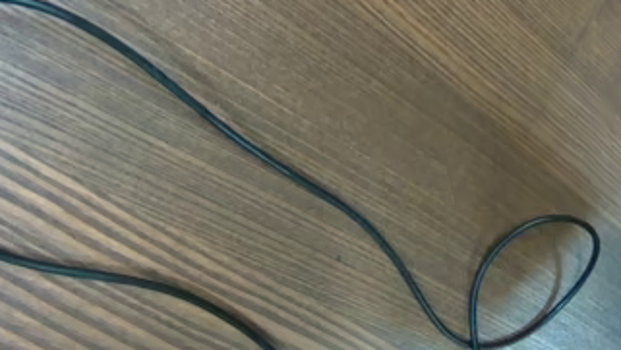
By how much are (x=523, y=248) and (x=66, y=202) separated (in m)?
0.217

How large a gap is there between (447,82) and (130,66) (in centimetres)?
14.0

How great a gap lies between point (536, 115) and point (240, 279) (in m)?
0.170

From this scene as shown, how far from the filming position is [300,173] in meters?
0.270

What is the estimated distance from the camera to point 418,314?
0.986ft

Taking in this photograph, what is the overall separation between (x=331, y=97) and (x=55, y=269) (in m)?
0.126

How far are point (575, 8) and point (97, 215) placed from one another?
0.250 m

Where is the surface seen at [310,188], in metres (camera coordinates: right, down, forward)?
(0.001, 0.006, 0.271)

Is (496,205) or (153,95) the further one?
(496,205)

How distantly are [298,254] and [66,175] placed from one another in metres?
0.096

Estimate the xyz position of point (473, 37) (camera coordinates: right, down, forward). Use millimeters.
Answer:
(78, -66, 294)

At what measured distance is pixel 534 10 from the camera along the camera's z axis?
30.6 cm

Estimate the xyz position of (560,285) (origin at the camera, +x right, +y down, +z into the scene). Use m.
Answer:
(0.138, 0.061, 0.332)

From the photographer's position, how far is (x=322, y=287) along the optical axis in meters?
0.280

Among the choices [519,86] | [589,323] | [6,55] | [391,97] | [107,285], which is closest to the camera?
[6,55]

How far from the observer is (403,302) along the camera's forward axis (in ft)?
0.972

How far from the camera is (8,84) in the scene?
22.8 centimetres

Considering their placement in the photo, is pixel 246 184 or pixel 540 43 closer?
pixel 246 184

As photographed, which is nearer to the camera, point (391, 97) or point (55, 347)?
point (55, 347)

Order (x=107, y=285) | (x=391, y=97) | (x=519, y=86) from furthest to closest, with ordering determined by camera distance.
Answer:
1. (x=519, y=86)
2. (x=391, y=97)
3. (x=107, y=285)

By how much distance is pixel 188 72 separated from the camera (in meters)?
0.249

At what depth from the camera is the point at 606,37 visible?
32.5 centimetres

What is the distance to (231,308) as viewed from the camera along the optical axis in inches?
10.47
